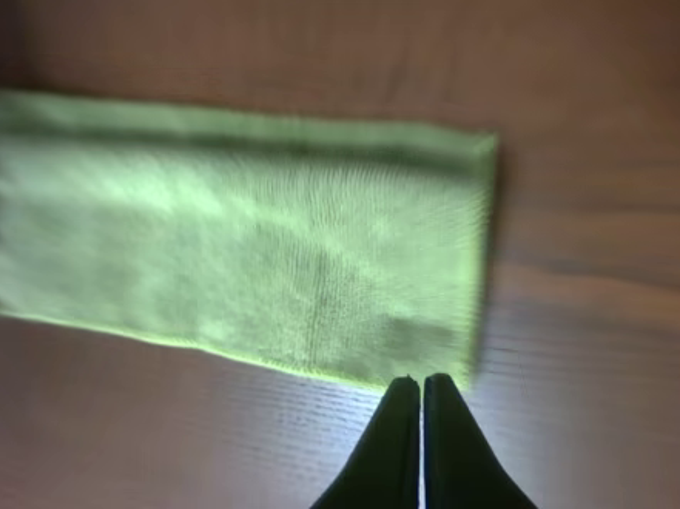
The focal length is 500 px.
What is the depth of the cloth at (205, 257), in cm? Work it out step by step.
Real size ≈ 12.0 cm
Edges: (198, 347), (217, 110)
Apparent size = √((217 - 198)² + (347 - 110)²) = 238 px
Distance from the camera = focal length · real size / apparent size = 500 · 12.0 / 238 = 25.2 cm
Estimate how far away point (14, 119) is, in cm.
27.0
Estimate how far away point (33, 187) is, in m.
0.274
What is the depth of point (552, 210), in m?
0.197
